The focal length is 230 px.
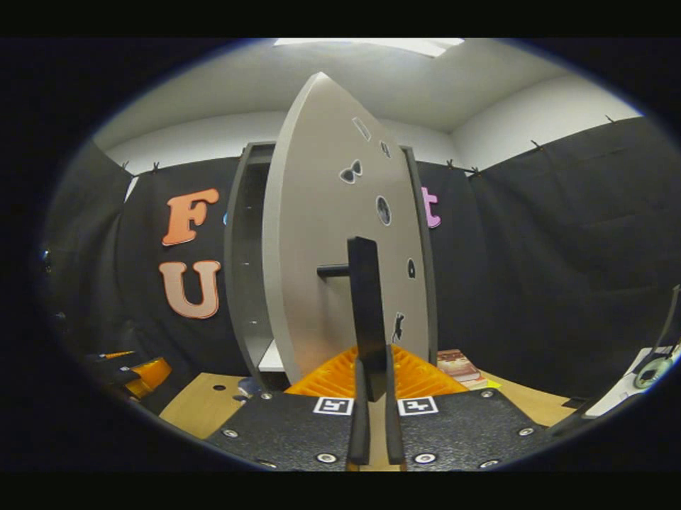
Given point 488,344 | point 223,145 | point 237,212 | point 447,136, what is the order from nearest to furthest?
point 237,212 → point 488,344 → point 223,145 → point 447,136

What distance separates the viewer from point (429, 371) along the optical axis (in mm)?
94

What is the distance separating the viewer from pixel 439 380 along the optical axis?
0.272 feet

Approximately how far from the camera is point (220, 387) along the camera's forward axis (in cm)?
71.1

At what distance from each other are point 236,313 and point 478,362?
4.190 feet

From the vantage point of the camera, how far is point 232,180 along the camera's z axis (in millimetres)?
968

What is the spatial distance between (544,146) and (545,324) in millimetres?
1185

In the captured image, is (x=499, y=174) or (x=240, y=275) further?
(x=499, y=174)

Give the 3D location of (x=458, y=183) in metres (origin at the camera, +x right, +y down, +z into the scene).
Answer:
(0.782, -0.568, 1.304)

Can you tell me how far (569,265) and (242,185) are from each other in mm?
1353

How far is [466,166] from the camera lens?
222.4 centimetres

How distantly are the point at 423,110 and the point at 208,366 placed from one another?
329.7cm

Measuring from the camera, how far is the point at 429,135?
2422mm

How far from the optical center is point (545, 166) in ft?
2.578

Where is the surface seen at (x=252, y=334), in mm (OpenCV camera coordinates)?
(-210, 205, 466)

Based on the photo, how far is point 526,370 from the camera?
29.94 inches

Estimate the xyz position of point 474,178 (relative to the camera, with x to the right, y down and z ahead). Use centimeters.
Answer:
(94.0, -64.0, 132.2)

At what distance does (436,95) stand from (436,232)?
210.6 cm

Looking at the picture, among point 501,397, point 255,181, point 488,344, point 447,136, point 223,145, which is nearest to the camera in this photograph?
point 501,397

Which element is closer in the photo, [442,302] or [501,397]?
[501,397]

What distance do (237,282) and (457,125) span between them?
331.7 centimetres

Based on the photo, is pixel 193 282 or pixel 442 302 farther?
pixel 442 302

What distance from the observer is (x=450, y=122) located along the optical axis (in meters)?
2.266
